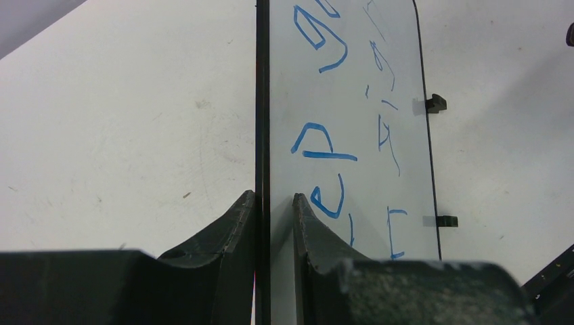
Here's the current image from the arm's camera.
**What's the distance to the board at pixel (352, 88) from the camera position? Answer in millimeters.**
About 227 millimeters.

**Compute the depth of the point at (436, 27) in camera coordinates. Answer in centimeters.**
Maybe 41.0 centimeters.

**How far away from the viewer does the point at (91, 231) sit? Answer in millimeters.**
Close to 399 millimeters.

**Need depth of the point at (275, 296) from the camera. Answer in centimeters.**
Somewhere near 12.8 centimeters.

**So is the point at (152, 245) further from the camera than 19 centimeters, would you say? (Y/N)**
Y

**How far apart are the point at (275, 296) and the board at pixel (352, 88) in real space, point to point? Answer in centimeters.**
roughly 16.4 centimeters

